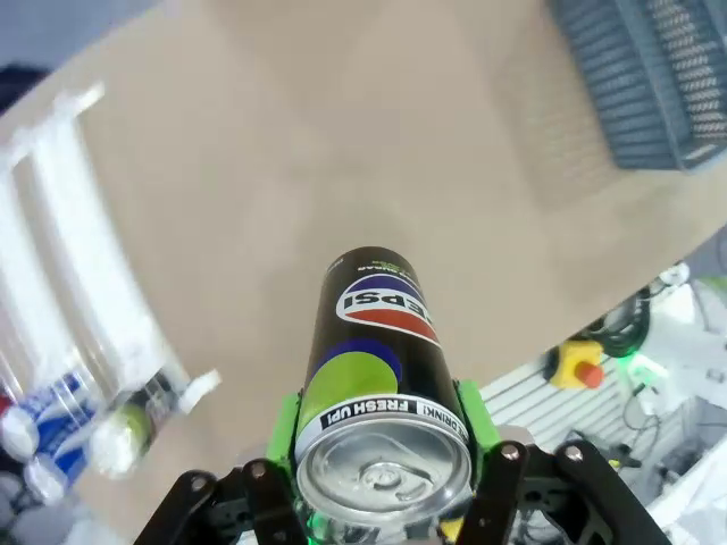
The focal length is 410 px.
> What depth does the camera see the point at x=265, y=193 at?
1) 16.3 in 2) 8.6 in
1) 16.3 in
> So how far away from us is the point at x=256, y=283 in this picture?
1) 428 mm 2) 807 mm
1) 428 mm
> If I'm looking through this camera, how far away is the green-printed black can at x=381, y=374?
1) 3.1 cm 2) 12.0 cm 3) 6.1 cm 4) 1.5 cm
2) 12.0 cm
